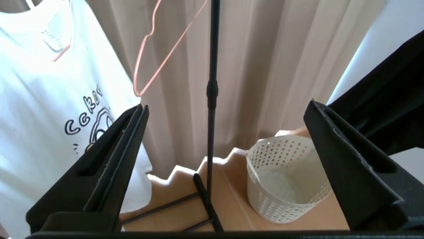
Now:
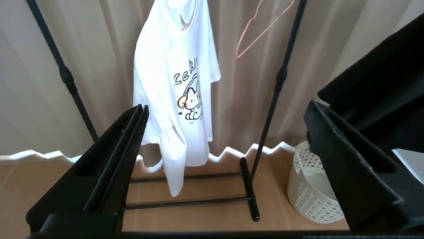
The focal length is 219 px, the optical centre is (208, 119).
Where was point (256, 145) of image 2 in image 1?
[207, 158]
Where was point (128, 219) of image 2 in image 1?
out of view
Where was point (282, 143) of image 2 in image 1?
[235, 148]
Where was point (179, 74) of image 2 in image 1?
[72, 120]
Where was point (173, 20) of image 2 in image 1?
[28, 50]
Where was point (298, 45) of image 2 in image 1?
[223, 46]
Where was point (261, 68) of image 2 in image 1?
[188, 79]
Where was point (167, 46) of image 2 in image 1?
[24, 95]
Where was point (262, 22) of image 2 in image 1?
[174, 27]
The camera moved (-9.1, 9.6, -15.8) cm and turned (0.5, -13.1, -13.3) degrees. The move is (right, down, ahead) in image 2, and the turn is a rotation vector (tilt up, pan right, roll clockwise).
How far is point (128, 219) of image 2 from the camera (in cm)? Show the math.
Match in image 1: out of view, so can't triangulate
Depth ~ 122.3 cm
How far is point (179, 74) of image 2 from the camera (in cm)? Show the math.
Match in image 1: (72, 120)
Lens distortion: small
Corrected for the turn = (72, 120) rotated by (-0.5, 13.1, 13.3) degrees = (136, 99)
Disparity in x = 136 - 179 = -43 px
Pixels from centre = 136 - 208 = -72 px
Depth = (focal length * move right - pixels from centre * move ahead) / disparity = (219 * (-9.1) - (-72) * (-15.8)) / (-43) = (-1992.9 - 1137.6) / (-43) = -3130.5 / (-43) = 72.8 cm
